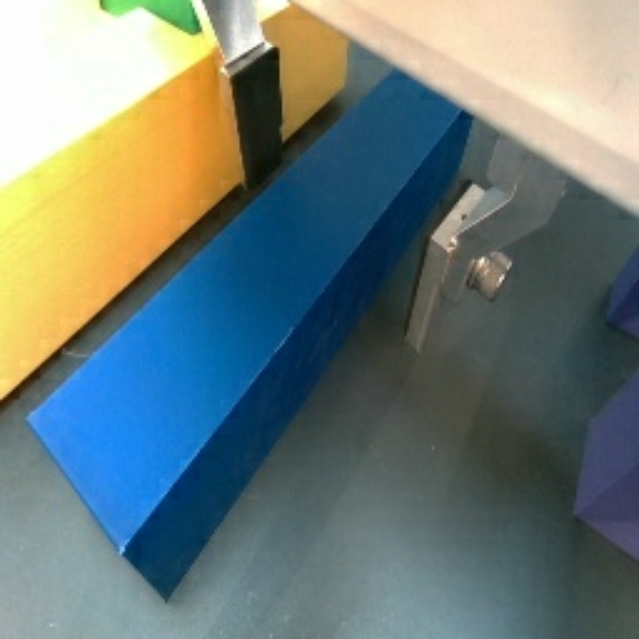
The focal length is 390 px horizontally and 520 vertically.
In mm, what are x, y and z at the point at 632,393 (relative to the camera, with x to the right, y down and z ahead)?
(95, 16, 114)

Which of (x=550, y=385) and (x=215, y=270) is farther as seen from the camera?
(x=550, y=385)

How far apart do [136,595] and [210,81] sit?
13.5 cm

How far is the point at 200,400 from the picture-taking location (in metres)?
0.10

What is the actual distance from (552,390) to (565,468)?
0.076ft

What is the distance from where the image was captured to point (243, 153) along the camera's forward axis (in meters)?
0.16

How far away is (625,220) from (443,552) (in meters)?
0.17

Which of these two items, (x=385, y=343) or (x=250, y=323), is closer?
(x=250, y=323)

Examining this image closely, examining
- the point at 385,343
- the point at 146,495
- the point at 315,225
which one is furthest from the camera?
the point at 385,343

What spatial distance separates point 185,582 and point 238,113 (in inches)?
4.90

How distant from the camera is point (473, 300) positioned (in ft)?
0.54

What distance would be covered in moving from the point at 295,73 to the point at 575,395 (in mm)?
163

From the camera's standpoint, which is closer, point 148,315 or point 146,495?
point 146,495

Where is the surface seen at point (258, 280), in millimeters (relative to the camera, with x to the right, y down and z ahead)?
(-16, -8, 115)

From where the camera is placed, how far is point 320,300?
11.6 centimetres

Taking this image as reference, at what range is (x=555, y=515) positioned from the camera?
0.400ft

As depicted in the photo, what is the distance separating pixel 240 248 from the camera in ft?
0.40

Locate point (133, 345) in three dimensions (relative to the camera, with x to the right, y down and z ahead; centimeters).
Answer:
(-4.7, 0.5, 10.2)

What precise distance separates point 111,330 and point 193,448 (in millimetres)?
80

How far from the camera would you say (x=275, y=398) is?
115 millimetres

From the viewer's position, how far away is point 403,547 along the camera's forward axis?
11.6cm

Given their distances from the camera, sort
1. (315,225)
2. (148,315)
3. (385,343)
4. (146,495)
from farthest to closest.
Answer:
(385,343) → (315,225) → (148,315) → (146,495)

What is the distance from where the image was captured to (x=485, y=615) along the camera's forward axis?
10.8 cm
